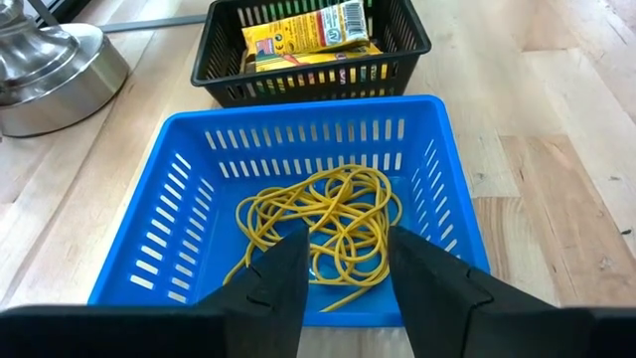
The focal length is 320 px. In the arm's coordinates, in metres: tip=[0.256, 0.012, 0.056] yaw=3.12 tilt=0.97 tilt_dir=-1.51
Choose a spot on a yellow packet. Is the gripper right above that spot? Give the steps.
Yellow packet: pixel (323, 30)
Where the gripper would land: (356, 294)
Error right in the picture ≈ -0.012 m
Error up in the picture ≈ 0.177 m
Picture right, in the arm's axes = (cos(yaw), sin(yaw)) = (cos(3.12), sin(3.12)) = (-1.000, 0.022)
Picture up, in the arm's axes = (-sin(yaw), cos(yaw)) = (-0.022, -1.000)
Move = error right × picture right + error up × picture up = -0.012 × (-1.000, 0.022) + 0.177 × (-0.022, -1.000) = (0.008, -0.177) m
New position = tip + move = (0.256, 0.012) + (0.008, -0.177) = (0.264, -0.165) m
Length of the move = √(0.008² + (-0.177)²) = 0.177 m
Lined up (within 0.02 m)? 0.177 ≥ 0.02, so no
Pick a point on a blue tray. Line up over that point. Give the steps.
Blue tray: pixel (229, 152)
Where the gripper would land: (356, 294)
Error right in the picture ≈ -0.073 m
Error up in the picture ≈ 0.082 m
Picture right, in the arm's axes = (cos(yaw), sin(yaw)) = (cos(3.12), sin(3.12)) = (-1.000, 0.022)
Picture up, in the arm's axes = (-sin(yaw), cos(yaw)) = (-0.022, -1.000)
Move = error right × picture right + error up × picture up = -0.073 × (-1.000, 0.022) + 0.082 × (-0.022, -1.000) = (0.071, -0.084) m
New position = tip + move = (0.256, 0.012) + (0.071, -0.084) = (0.327, -0.072) m
Length of the move = √(0.071² + (-0.084)²) = 0.110 m
Lined up before moving (within 0.02 m)? 0.110 ≥ 0.02, so no
